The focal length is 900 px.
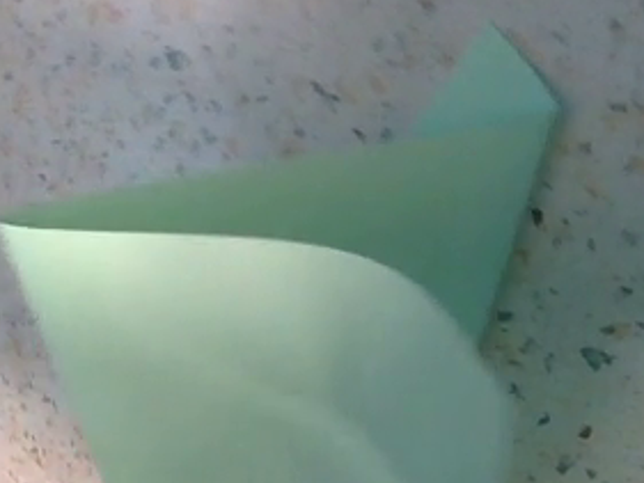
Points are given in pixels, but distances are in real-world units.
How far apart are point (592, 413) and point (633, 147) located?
3.8 centimetres

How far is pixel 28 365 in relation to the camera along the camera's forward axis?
0.251 meters

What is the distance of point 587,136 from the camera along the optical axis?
0.121 metres

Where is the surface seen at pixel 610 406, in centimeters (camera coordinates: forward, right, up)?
(12.6, 4.0, -2.3)

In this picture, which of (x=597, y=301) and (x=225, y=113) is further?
(x=225, y=113)

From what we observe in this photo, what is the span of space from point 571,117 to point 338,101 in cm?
4.1

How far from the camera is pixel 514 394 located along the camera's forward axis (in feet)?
0.451

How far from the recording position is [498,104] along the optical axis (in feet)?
0.421

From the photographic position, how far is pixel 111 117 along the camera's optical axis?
19.4 cm

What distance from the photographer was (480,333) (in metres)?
0.136

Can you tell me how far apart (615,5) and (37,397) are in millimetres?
194

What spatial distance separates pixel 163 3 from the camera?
0.174 meters

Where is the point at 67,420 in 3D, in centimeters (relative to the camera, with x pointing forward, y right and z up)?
(24.1, -7.0, -4.9)

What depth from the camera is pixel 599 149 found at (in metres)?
0.120

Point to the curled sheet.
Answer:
(303,424)

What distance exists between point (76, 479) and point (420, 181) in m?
0.168
